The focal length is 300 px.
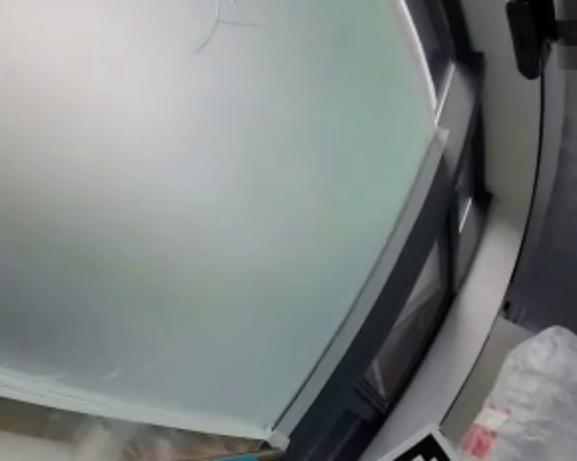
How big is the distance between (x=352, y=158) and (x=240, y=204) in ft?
1.195

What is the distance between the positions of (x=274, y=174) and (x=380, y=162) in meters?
0.430

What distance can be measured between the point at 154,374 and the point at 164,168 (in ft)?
1.125

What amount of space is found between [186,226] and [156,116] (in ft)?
0.536

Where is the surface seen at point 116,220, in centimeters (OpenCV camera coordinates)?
(-21.8, -2.5, 36.3)

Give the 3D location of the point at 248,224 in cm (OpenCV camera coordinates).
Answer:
(-6.9, -1.2, 55.7)

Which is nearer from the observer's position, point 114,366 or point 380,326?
point 114,366

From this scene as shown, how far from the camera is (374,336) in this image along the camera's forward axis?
0.939 meters

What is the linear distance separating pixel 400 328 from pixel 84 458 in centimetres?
147.5

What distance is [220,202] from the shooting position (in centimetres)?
50.1

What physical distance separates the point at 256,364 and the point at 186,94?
56.0 centimetres

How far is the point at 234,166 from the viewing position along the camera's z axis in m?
0.512

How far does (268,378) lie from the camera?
2.356ft

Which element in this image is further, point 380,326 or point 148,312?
point 380,326

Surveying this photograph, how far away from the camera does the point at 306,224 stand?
692 mm

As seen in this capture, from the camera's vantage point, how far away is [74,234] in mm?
319

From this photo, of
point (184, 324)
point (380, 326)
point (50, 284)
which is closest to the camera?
point (50, 284)

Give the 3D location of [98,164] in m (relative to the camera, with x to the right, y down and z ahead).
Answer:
(-0.221, -0.097, 0.337)

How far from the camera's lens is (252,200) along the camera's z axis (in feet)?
1.823

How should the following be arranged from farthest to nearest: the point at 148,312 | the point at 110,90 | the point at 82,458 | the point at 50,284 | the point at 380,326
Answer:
the point at 380,326, the point at 82,458, the point at 148,312, the point at 110,90, the point at 50,284

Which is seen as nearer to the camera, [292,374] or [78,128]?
[78,128]

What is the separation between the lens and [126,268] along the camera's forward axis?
38.2cm

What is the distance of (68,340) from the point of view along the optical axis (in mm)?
317
